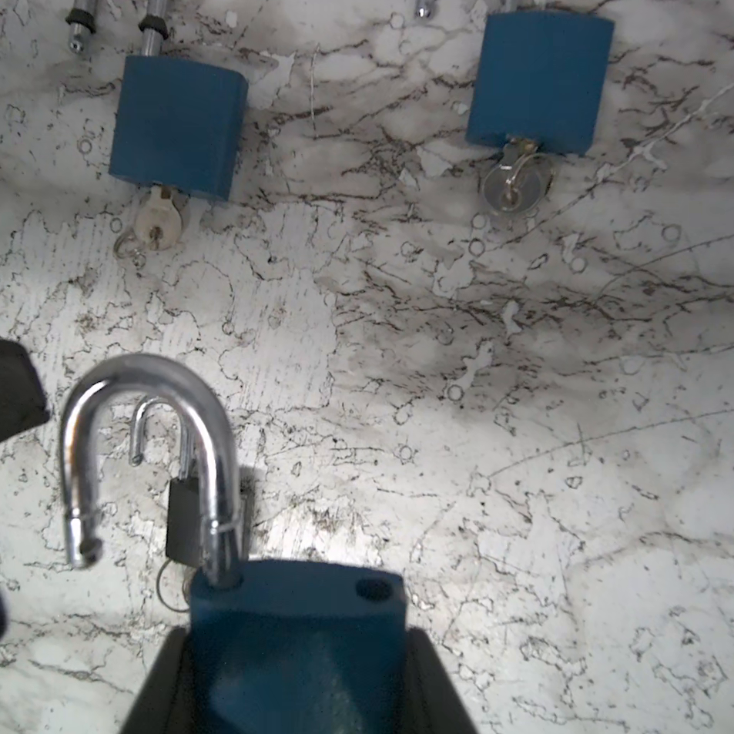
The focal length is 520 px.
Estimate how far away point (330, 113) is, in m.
0.18
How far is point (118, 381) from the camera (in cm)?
8.3
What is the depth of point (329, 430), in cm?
19.0
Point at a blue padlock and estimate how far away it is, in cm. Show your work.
Location: (544, 51)
Edges: (479, 62), (602, 84)
Size in pixels = sqrt((602 - 479)**2 + (84 - 62)**2) = 125 px
True size ~ 3.7 cm
Distance = focal length * true size / size in pixels = 520 * 3.7 / 125 = 15.4 cm
